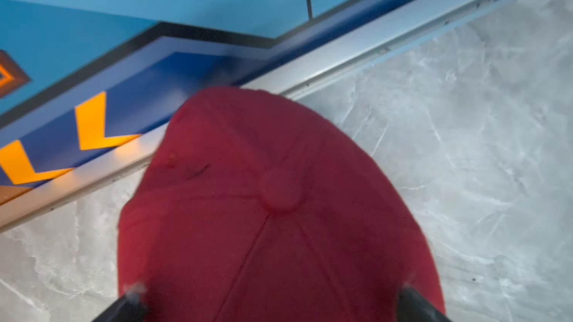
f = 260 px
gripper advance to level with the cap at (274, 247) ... 0.007 metres
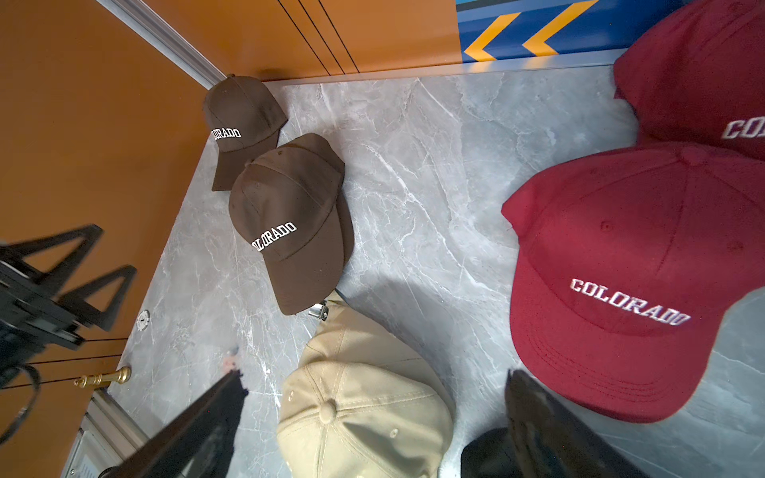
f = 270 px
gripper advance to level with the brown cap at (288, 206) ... 0.289 metres
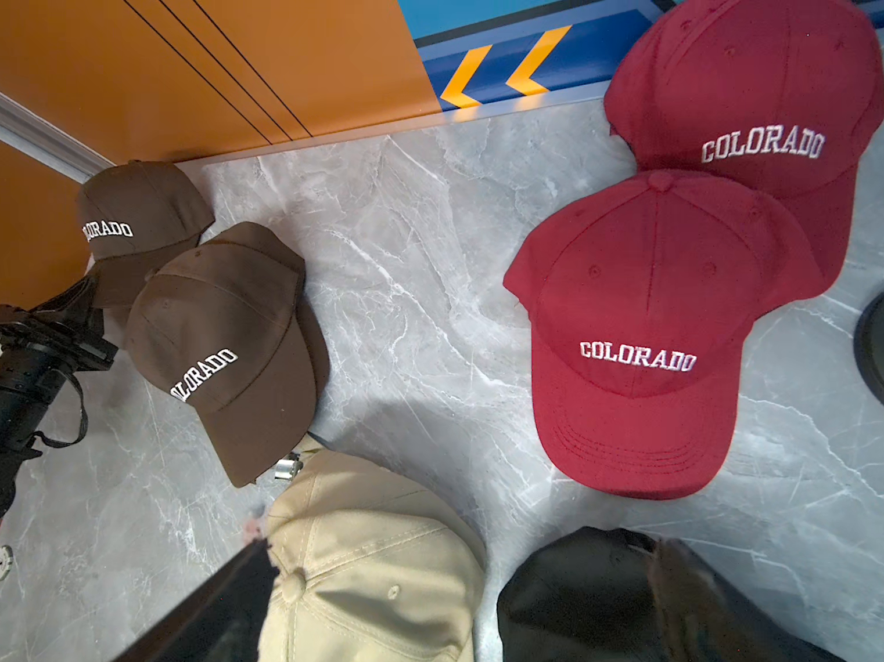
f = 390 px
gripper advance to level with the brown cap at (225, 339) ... 0.281 metres
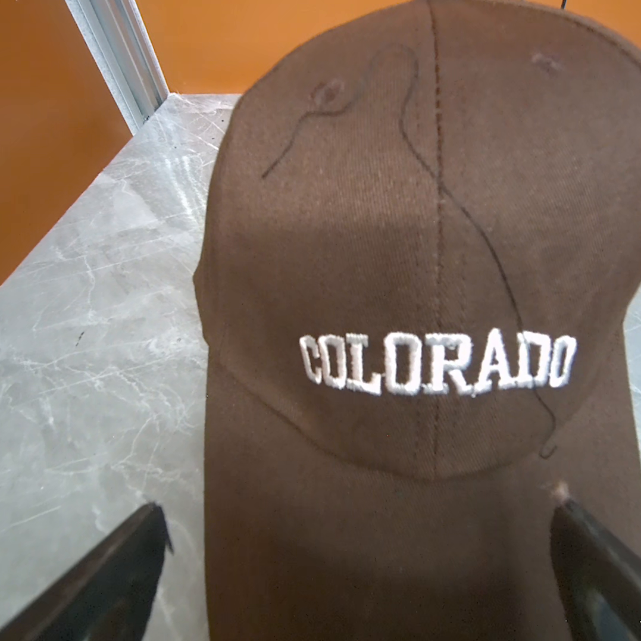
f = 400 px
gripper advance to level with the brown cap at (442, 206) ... 0.024 metres
